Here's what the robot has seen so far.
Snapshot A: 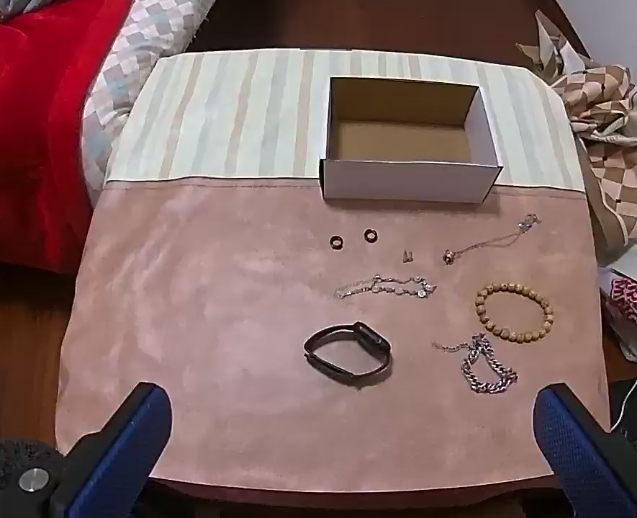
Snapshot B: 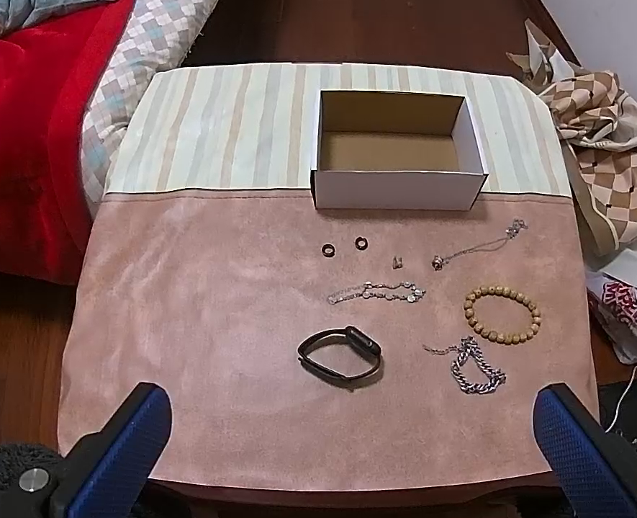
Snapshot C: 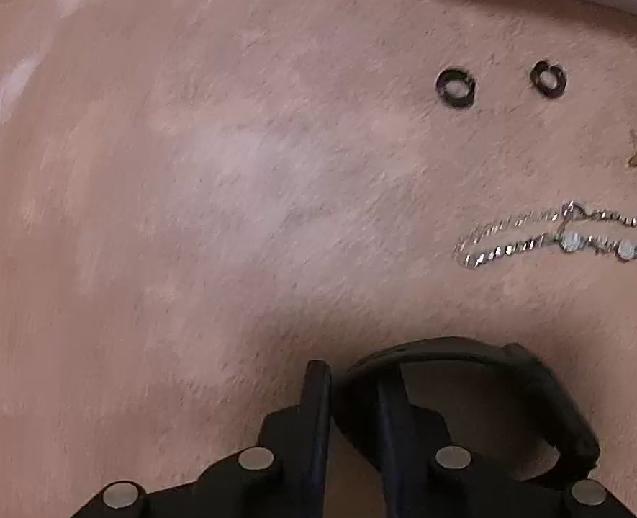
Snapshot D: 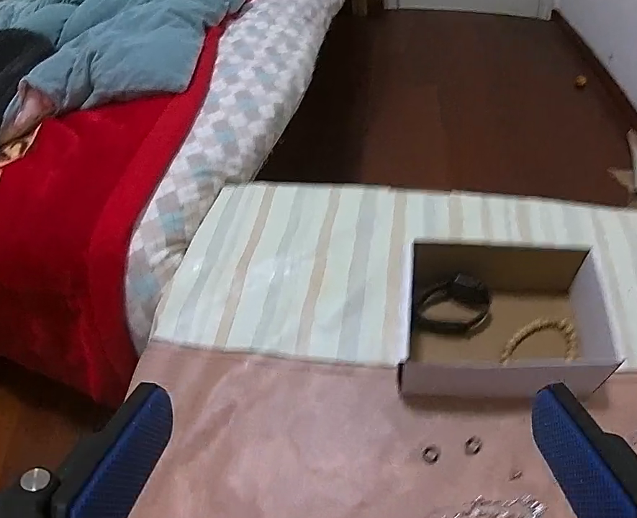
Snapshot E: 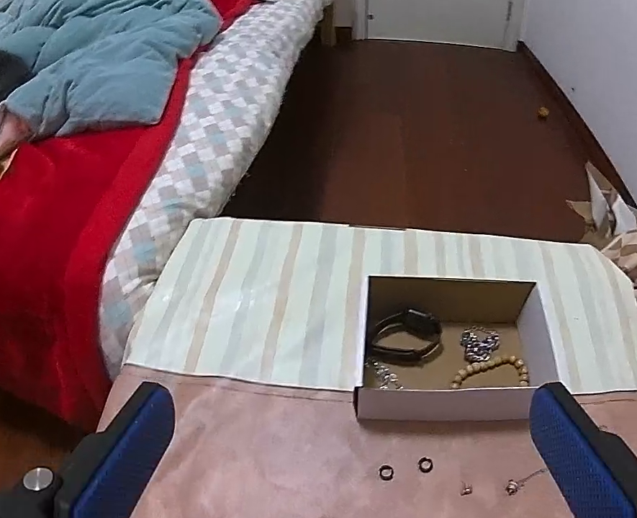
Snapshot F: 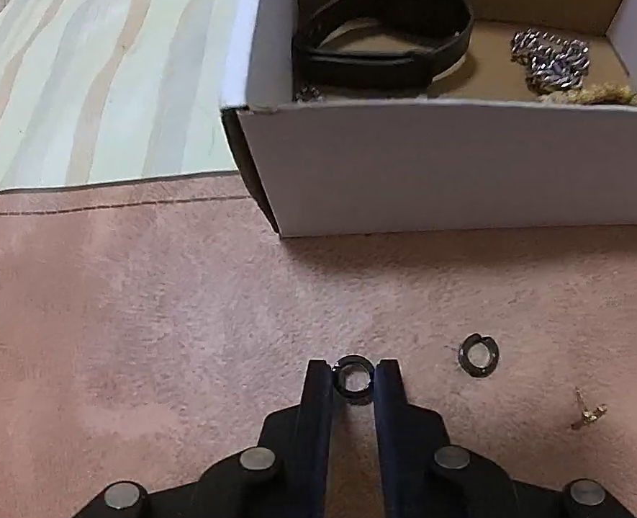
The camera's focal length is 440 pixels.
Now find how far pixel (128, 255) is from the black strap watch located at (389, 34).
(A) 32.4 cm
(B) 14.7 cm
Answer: (B) 14.7 cm
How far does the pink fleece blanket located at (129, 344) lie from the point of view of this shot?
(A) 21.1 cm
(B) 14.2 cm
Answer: (B) 14.2 cm
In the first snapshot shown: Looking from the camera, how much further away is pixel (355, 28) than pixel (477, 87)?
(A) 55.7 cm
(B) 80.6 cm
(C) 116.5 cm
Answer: (B) 80.6 cm
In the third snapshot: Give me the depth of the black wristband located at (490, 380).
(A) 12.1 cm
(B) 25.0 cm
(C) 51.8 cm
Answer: (A) 12.1 cm
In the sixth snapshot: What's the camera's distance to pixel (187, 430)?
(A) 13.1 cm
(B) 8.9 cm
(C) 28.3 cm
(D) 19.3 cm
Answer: (A) 13.1 cm
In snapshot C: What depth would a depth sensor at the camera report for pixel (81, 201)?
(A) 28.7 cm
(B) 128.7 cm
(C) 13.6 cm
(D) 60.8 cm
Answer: (C) 13.6 cm
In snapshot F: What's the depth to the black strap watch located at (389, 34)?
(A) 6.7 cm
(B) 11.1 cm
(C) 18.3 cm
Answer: (C) 18.3 cm
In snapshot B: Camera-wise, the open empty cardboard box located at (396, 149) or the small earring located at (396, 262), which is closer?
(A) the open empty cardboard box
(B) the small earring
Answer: (B) the small earring
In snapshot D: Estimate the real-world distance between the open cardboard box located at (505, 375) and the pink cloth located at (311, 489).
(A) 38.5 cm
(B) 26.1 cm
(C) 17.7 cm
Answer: (C) 17.7 cm
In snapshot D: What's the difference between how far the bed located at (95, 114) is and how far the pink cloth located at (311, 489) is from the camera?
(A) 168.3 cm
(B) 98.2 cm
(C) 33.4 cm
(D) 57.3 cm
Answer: (C) 33.4 cm
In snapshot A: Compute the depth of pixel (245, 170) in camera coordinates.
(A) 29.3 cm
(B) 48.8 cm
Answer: (B) 48.8 cm
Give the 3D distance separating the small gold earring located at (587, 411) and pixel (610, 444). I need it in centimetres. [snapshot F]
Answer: 1.6 cm
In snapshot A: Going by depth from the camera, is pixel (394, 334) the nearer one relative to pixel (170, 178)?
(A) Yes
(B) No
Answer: (A) Yes
